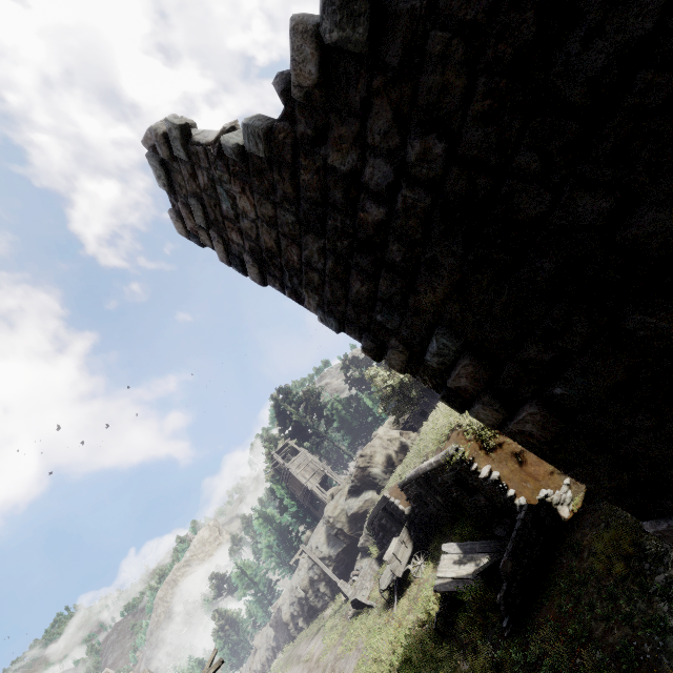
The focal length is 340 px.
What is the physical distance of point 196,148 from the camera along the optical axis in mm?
4668

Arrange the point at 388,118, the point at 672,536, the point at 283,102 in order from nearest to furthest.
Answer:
the point at 388,118
the point at 283,102
the point at 672,536

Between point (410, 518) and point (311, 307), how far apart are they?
1588cm

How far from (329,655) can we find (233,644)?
68614mm

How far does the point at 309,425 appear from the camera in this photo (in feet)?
143

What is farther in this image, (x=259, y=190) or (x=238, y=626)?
(x=238, y=626)

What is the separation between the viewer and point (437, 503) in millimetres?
14938

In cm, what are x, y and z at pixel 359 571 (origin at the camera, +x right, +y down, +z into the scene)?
(172, 1790, 2562)

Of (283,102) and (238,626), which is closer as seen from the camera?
(283,102)

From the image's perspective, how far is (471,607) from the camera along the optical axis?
29.1 feet

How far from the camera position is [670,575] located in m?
5.46

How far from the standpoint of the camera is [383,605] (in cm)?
1588

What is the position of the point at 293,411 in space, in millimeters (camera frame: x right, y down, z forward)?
(-5715, 10090, 45156)

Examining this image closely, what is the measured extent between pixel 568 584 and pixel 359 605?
15.5 meters

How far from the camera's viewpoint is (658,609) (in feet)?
17.3

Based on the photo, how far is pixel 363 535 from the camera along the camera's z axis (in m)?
26.4

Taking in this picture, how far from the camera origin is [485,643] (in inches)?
319

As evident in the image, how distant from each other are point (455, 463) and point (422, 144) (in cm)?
1031

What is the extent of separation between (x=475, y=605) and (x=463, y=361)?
29.5ft

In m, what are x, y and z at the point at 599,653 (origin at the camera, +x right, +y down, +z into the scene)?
(4.39, 5.28, 5.61)

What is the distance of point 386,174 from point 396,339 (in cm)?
207

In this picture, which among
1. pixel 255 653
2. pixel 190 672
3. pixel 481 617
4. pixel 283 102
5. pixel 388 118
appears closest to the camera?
pixel 388 118

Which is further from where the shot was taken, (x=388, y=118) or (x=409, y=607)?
(x=409, y=607)
